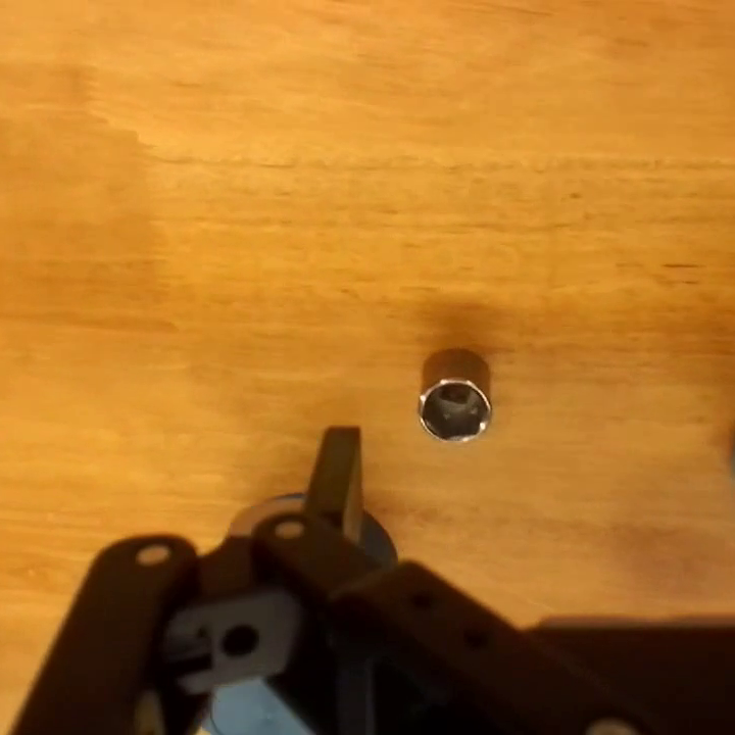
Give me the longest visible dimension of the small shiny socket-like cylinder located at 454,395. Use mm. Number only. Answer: 36
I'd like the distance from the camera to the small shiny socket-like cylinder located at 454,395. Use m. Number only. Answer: 0.271
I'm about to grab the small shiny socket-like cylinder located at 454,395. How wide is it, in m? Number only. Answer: 0.025
